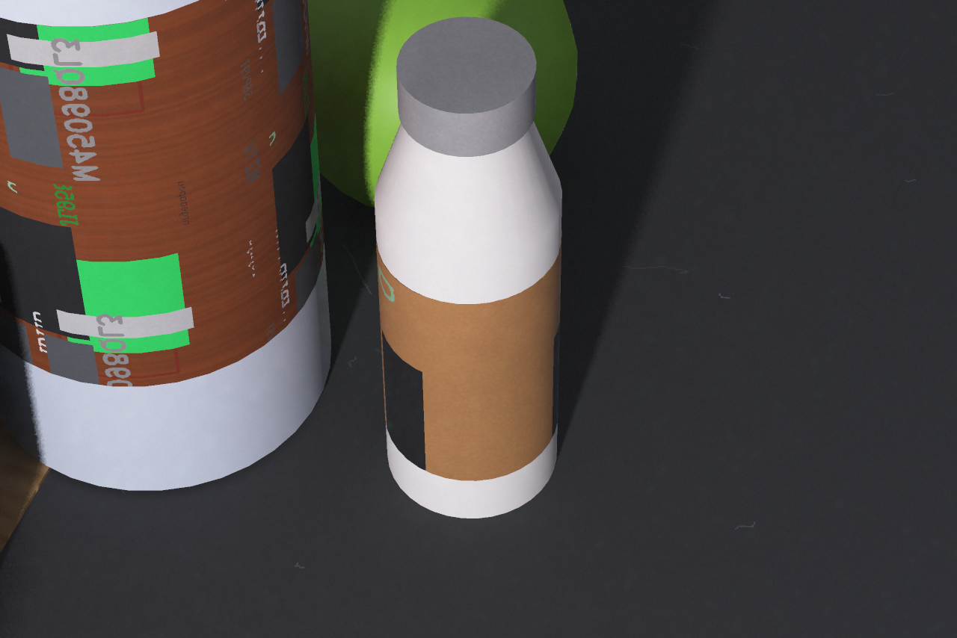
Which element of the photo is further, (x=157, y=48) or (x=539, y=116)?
(x=539, y=116)

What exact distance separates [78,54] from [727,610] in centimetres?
20.8

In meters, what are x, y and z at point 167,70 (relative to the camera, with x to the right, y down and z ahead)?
(-0.065, -0.052, 0.598)

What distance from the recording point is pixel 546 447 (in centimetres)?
69.1

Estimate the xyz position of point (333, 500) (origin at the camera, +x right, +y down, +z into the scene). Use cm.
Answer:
(-3.6, 4.5, 70.0)

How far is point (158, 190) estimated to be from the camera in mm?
623

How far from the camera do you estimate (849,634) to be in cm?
67.3

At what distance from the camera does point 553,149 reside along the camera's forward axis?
77.9 centimetres

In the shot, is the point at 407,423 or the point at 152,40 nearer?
the point at 152,40

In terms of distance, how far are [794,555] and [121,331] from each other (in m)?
0.170

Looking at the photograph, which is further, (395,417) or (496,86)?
(395,417)

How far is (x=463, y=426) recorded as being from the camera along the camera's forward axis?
26.34 inches

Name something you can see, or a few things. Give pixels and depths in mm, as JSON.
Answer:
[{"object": "bottle", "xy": [469, 273], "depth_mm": 629}]

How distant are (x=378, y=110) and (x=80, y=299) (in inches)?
4.08

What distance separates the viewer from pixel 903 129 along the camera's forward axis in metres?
0.783

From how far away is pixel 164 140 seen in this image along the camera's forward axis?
24.13 inches

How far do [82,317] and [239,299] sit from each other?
0.036m

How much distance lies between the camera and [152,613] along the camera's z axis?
0.678 metres
